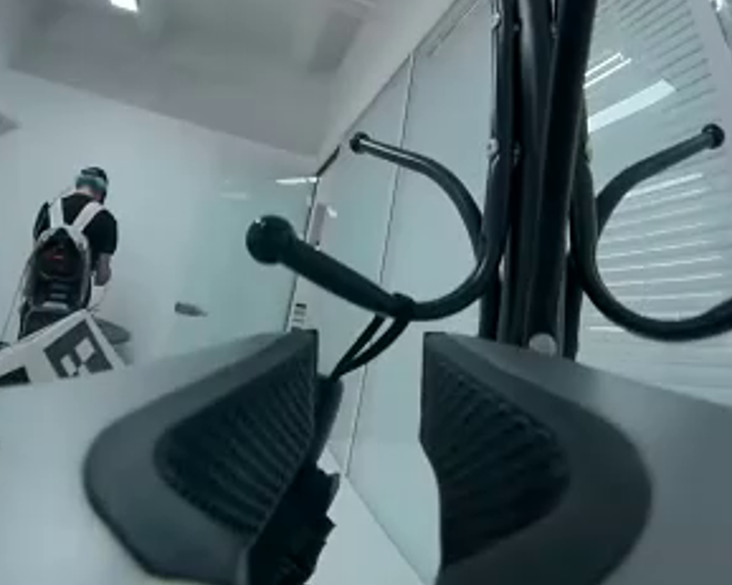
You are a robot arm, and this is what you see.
[request] Where in the image can you see a coat rack? If it isn't there, say "can't see it".
[reply] x=581, y=21
[request] Which one is more in the foreground, pixel x=246, y=11 or the low hook at x=322, y=274? If it isn't there, say "can't see it".
[reply] the low hook at x=322, y=274
